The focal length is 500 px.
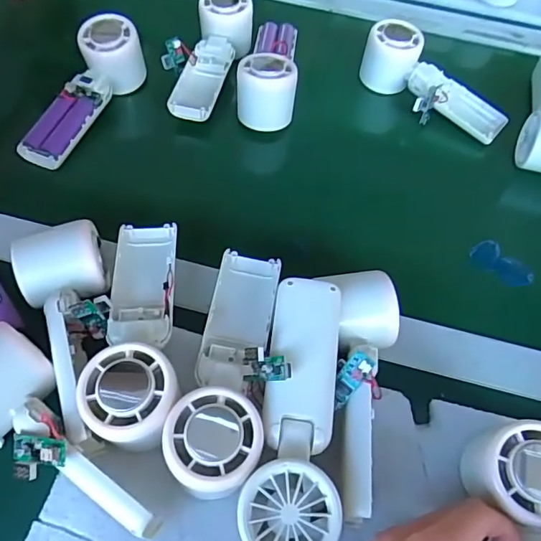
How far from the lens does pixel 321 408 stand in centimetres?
30.3

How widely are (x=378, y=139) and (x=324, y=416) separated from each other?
38.1cm

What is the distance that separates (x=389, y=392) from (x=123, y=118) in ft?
1.255

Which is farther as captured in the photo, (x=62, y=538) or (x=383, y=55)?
(x=383, y=55)

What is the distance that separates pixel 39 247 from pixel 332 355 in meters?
0.214

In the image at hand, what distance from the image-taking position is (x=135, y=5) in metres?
0.713

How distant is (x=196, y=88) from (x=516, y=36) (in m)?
0.405

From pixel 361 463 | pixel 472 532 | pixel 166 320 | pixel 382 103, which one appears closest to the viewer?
pixel 472 532

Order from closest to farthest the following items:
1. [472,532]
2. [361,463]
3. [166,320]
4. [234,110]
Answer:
[472,532] → [361,463] → [166,320] → [234,110]

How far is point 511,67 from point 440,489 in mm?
633

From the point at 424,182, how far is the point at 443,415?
0.299 meters

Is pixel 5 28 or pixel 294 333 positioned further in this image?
pixel 5 28

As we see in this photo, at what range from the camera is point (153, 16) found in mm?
726

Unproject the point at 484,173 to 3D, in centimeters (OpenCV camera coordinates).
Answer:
(21.9, -10.0, 51.2)

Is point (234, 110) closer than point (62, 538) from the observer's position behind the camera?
No

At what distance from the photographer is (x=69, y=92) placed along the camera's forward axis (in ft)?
1.560

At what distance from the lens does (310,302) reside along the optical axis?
0.323m

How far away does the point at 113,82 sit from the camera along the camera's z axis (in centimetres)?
49.7

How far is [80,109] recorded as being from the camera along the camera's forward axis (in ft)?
1.545

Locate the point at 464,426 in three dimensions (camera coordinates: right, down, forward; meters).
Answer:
(0.132, 0.106, 0.340)

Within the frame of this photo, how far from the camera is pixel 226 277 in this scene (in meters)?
0.367

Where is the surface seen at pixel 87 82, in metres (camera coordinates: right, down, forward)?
(-0.175, -0.179, 0.476)

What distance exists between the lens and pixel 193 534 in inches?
11.76
